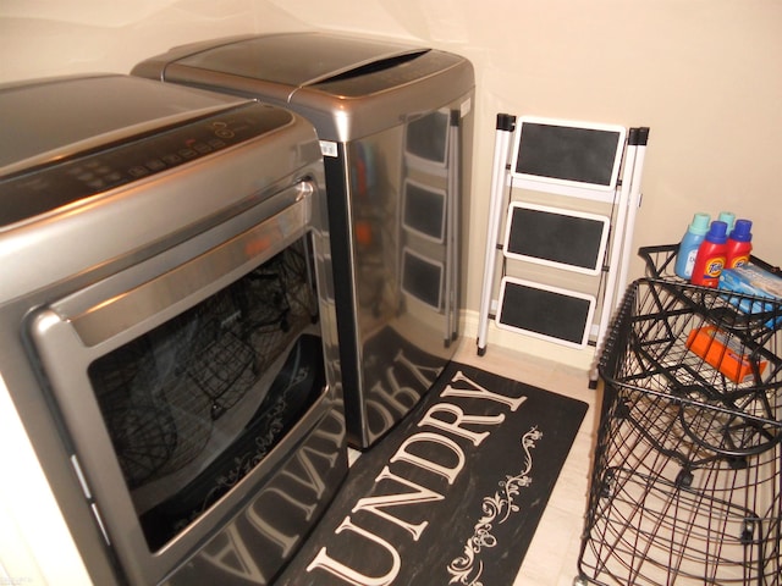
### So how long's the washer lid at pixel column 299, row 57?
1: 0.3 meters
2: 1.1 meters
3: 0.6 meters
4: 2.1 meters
3

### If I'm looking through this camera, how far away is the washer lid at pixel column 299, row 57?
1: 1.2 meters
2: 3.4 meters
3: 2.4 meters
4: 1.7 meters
4

